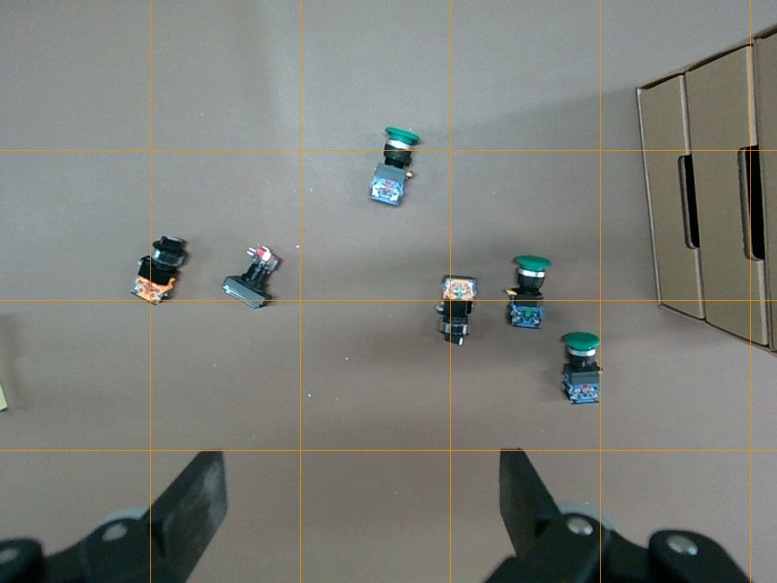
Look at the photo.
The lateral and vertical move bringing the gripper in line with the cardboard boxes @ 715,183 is 29 cm to the right and 13 cm up.
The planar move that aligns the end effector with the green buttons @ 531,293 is 17 cm to the right and 2 cm up.
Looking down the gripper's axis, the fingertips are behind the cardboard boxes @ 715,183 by 25 cm.
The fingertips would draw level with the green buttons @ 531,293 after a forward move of 36 cm.
